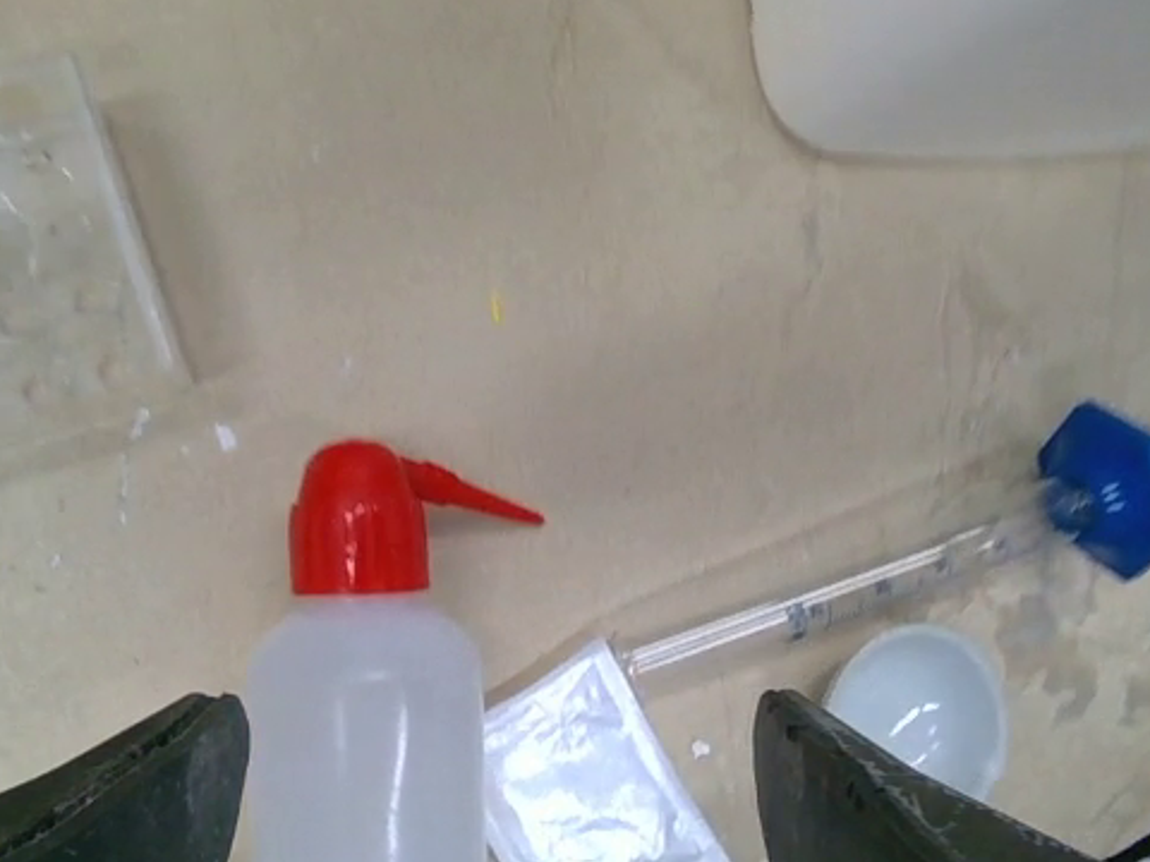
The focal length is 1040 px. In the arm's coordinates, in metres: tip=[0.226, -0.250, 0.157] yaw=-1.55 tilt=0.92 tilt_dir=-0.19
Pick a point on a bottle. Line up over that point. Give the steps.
Bottle: pixel (367, 681)
Where the gripper would land: (405, 662)
Offset right in the picture ≈ -0.009 m
Offset up in the picture ≈ -0.005 m
Picture right, in the arm's axes = (cos(yaw), sin(yaw)) = (cos(-1.55), sin(-1.55)) = (0.021, -1.000)
Picture up, in the arm's axes = (-sin(yaw), cos(yaw)) = (1.000, 0.021)
Move = offset right · picture right + offset up · picture up = -0.009 · (0.021, -1.000) + (-0.005) · (1.000, 0.021) = (-0.005, 0.009) m
Target = tip + move = (0.226, -0.250) + (-0.005, 0.009) = (0.221, -0.241) m
Distance to move = √((-0.005)² + 0.009²) = 0.010 m
Already lined up (within 0.02 m)? 0.010 < 0.02, so yes
